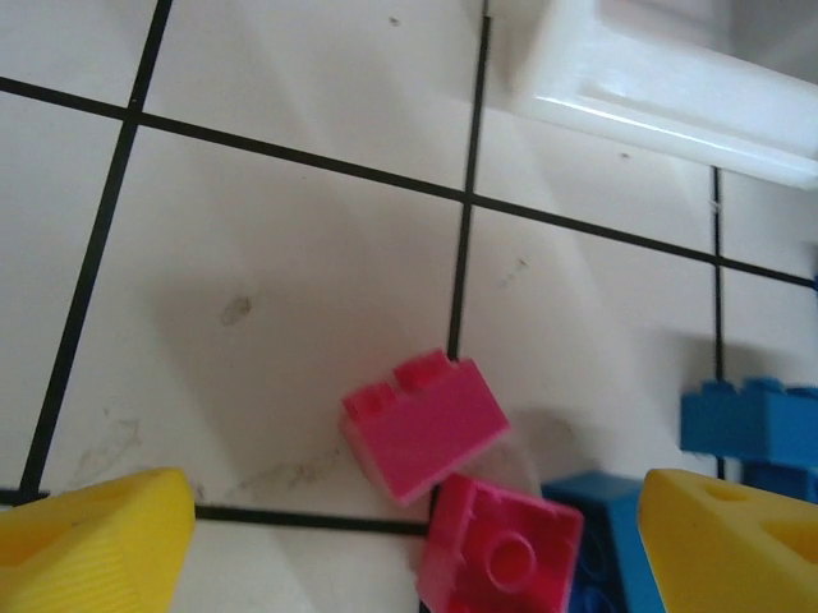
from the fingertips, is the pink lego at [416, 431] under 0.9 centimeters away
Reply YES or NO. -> NO.
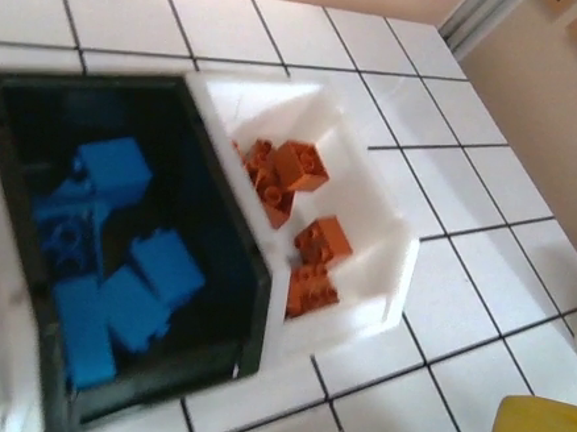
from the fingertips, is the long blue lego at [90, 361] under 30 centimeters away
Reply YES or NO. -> YES.
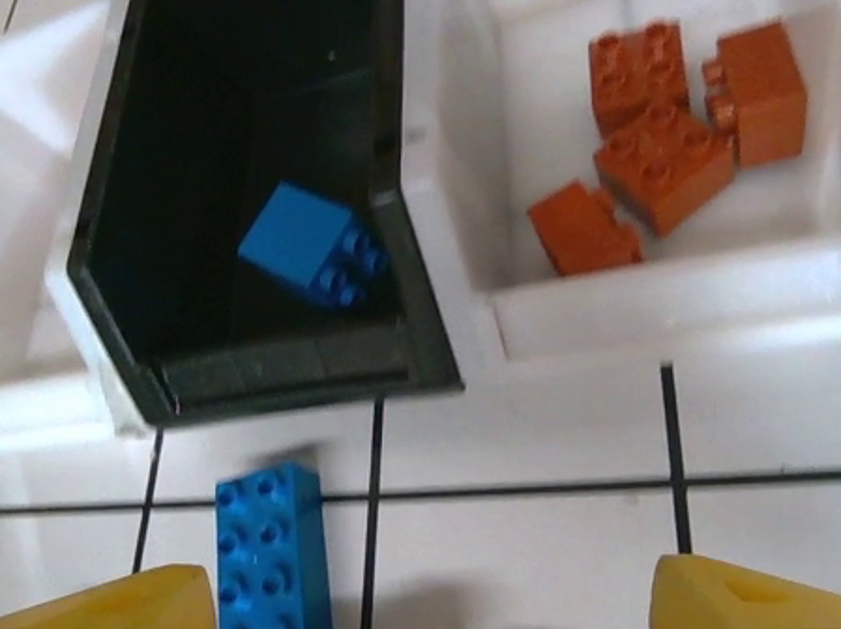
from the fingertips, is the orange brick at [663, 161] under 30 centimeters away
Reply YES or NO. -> YES.
